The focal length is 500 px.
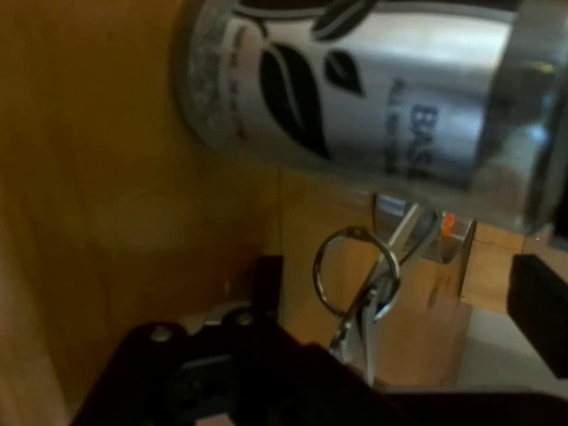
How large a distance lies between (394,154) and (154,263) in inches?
2.57

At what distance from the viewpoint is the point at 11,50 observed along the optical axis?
83 millimetres

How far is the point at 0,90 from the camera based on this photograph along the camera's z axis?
3.30 inches

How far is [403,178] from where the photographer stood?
91 millimetres

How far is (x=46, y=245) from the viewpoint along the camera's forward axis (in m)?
0.099

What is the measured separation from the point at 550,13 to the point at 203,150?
0.079 m

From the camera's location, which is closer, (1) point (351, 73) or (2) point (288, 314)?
(1) point (351, 73)

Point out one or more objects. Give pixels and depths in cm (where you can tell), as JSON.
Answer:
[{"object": "measuring cups", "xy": [371, 346]}, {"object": "dark-lidded spice jar", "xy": [385, 88], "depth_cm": 8.3}]

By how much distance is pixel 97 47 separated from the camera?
0.309 feet

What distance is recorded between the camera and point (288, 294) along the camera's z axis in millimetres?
176

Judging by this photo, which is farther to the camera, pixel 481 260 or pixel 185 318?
pixel 481 260

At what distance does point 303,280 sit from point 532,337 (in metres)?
0.078

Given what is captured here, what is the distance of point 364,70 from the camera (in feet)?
0.276

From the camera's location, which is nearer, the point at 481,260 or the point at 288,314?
the point at 288,314

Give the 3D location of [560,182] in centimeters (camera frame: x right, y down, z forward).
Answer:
(4.4, -0.5, 7.7)

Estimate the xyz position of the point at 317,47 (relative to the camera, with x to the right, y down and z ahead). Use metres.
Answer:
(0.006, -0.030, 0.089)

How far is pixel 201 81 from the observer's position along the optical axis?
0.339 ft

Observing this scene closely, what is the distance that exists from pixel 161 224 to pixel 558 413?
0.298 ft
